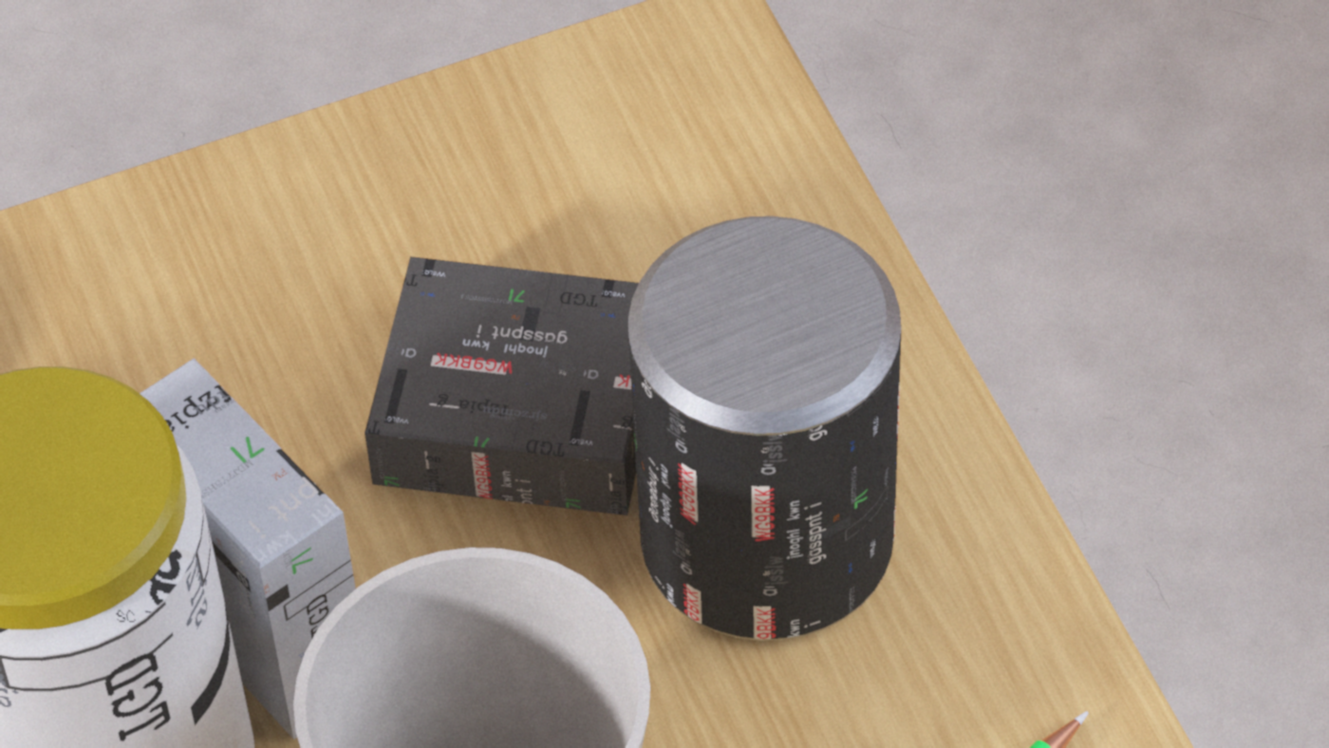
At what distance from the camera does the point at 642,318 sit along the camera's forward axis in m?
1.069

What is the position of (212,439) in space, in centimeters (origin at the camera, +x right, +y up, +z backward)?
(-12.3, -1.8, -107.5)

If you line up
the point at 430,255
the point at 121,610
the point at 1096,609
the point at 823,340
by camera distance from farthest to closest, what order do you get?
the point at 430,255, the point at 1096,609, the point at 823,340, the point at 121,610

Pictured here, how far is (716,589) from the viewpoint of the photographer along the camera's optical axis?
1116 mm

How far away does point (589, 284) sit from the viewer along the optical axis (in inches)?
46.46

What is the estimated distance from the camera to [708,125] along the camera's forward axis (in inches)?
49.29

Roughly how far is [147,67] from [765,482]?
135.1cm

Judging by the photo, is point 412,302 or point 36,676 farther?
point 412,302

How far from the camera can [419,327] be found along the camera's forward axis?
3.847 ft

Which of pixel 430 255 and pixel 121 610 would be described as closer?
pixel 121 610

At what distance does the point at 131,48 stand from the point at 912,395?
1.262 meters

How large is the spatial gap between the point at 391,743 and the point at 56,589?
0.130 meters

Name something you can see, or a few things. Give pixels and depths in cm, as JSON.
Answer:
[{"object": "box", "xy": [507, 387], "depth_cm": 115.8}]

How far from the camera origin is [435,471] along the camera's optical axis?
1161 mm

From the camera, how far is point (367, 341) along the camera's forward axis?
1.205m

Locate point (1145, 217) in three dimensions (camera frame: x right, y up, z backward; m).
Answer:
(0.276, 0.090, -2.271)

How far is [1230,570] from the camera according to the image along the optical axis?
2.125 meters

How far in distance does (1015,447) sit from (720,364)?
0.148m
